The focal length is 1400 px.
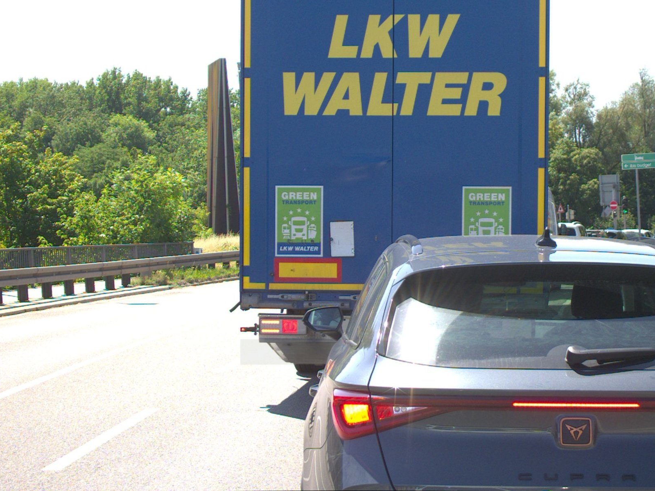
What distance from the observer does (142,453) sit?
30.6 feet

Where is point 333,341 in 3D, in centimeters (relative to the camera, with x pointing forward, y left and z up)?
(715, -3, -48)

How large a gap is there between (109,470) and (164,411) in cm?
276

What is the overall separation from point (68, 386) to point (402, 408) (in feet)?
31.1

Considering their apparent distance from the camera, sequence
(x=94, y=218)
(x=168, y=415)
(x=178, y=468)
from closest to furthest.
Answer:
(x=178, y=468) < (x=168, y=415) < (x=94, y=218)

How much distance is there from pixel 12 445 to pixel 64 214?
37.4 meters

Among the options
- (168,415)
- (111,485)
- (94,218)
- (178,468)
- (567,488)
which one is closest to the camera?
(567,488)

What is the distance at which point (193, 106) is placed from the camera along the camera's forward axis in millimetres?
11694

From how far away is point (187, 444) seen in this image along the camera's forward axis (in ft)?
31.8

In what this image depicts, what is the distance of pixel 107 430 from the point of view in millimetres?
10466

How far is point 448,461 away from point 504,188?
7371mm

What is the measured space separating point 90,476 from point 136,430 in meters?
1.95

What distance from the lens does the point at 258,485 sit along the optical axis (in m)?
8.15

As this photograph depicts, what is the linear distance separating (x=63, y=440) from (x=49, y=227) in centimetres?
3729

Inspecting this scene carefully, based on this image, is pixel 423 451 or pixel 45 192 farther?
pixel 45 192

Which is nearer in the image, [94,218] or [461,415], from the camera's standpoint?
[461,415]

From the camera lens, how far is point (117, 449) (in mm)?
9496

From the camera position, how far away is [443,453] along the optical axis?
4203 millimetres

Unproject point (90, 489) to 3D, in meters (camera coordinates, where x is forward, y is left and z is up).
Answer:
(8.06, 1.36, -1.39)

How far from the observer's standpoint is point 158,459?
9084 millimetres

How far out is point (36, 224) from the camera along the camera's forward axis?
4593cm

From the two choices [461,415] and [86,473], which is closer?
[461,415]

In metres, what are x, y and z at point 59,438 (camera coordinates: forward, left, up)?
(10.04, 1.91, -1.37)
